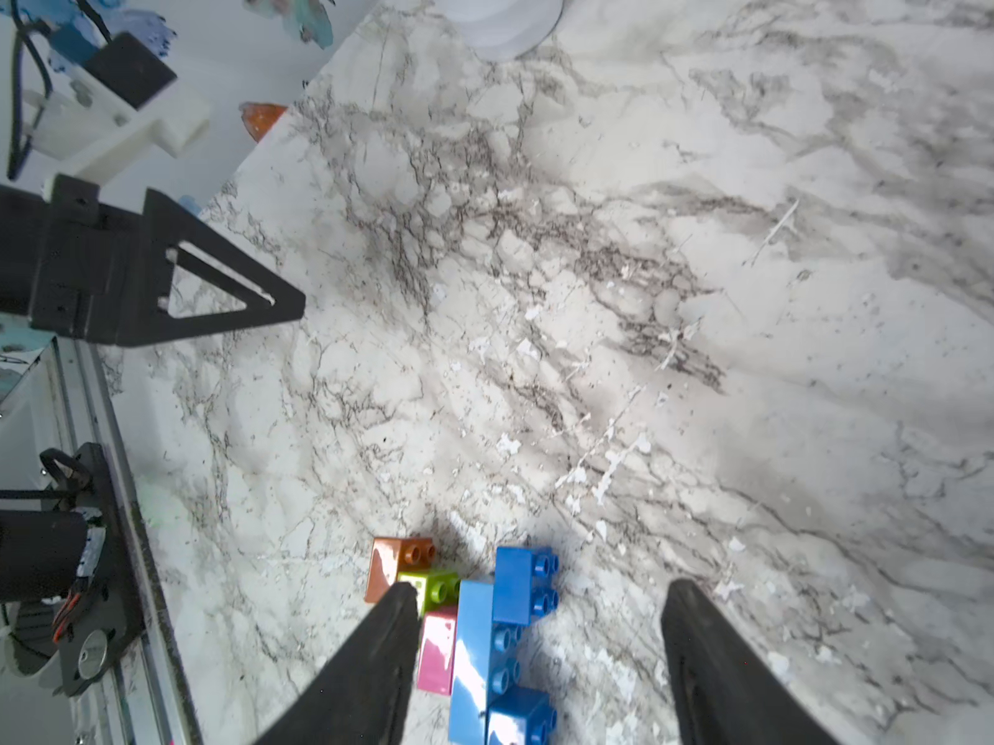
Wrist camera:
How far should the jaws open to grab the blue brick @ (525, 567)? 3.0 cm
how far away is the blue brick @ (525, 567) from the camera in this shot 20.1 cm
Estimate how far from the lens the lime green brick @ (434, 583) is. 22.2 cm
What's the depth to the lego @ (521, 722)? 18.5 cm
